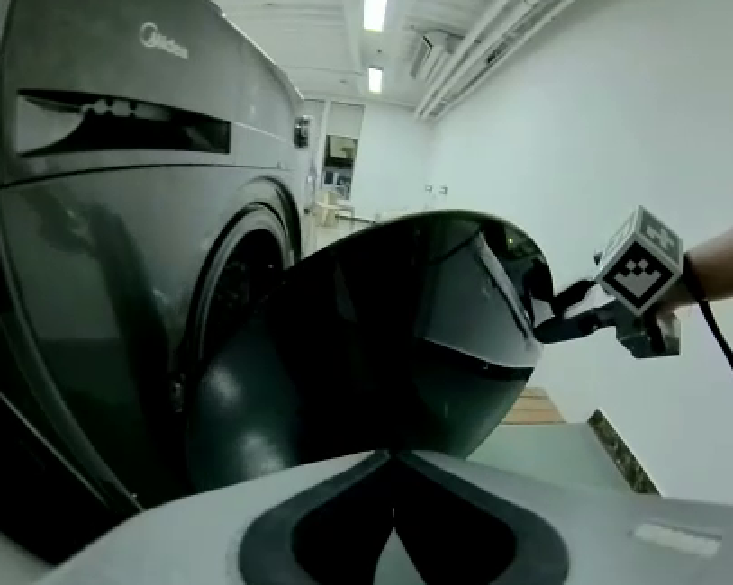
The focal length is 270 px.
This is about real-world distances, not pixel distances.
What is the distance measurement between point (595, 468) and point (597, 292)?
0.945m

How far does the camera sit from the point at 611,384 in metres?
0.826

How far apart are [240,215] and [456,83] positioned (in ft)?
13.607

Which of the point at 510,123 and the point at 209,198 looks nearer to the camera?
the point at 209,198

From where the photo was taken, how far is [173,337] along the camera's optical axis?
20.4 centimetres

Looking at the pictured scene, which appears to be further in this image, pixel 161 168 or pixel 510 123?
pixel 510 123

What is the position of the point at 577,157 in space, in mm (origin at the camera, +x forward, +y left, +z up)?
(1215, -1163, 798)

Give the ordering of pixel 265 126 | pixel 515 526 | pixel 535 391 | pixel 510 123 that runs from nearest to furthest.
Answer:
pixel 515 526
pixel 265 126
pixel 535 391
pixel 510 123

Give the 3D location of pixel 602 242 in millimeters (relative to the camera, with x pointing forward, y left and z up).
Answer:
(1011, -1093, 265)

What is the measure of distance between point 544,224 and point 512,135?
3.502 ft

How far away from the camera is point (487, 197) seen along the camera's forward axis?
7.815 ft

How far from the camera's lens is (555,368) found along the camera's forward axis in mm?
1182

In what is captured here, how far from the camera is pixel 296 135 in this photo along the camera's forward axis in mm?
427

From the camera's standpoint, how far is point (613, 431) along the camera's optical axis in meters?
0.740

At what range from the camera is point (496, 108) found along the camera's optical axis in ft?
7.709

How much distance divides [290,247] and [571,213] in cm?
148.8

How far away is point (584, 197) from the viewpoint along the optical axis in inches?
45.59

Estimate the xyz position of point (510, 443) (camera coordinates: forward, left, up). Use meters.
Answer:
(0.796, -0.509, -0.533)

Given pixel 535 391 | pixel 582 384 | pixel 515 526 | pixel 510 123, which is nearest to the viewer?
pixel 515 526

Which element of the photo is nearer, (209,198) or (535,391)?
(209,198)

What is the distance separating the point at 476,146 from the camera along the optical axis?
9.165 ft

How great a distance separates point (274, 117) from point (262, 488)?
388mm

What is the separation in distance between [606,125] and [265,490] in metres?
1.805
